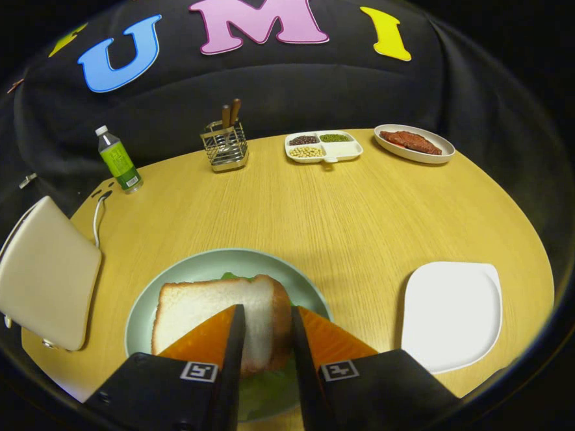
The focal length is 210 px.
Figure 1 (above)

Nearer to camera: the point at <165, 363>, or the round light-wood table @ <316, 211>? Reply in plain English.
Depth-wise, of the point at <165, 363> and the round light-wood table @ <316, 211>, the nearer is the point at <165, 363>.
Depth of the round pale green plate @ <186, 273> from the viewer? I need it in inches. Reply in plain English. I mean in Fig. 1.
From the lens, the round pale green plate @ <186, 273> is about 8.2 inches away.
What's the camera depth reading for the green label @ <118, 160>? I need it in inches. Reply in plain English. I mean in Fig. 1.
The distance between the camera and the green label @ <118, 160> comes out to 14.6 inches.
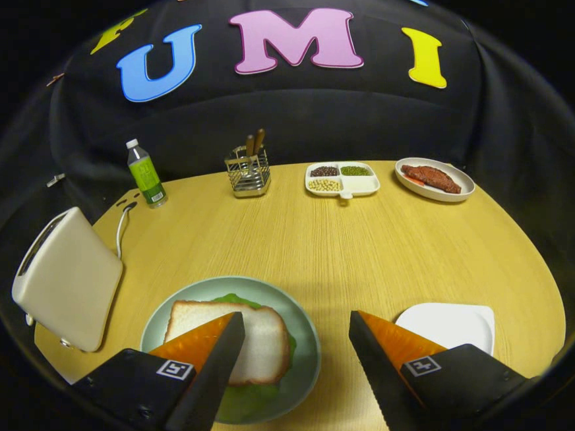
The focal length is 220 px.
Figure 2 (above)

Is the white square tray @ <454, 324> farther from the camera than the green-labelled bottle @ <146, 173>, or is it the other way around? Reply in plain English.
Of the pair the white square tray @ <454, 324> and the green-labelled bottle @ <146, 173>, the one farther out is the green-labelled bottle.
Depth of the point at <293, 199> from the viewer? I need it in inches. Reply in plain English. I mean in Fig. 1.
In camera coordinates, the point at <293, 199> has a depth of 12.6 inches.
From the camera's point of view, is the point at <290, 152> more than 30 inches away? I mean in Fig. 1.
no
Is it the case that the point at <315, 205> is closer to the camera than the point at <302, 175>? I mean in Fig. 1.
yes
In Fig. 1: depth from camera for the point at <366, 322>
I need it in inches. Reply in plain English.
Relative to the camera, the point at <366, 322> sits at a depth of 6.4 inches.
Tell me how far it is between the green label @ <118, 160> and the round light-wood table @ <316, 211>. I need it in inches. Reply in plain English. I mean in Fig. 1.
The round light-wood table @ <316, 211> lies at a distance from the green label @ <118, 160> of about 18.5 inches.
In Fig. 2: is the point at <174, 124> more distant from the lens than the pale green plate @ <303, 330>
yes
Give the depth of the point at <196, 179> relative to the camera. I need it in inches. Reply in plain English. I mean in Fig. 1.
Measured from the camera, the point at <196, 179> is 16.4 inches away.
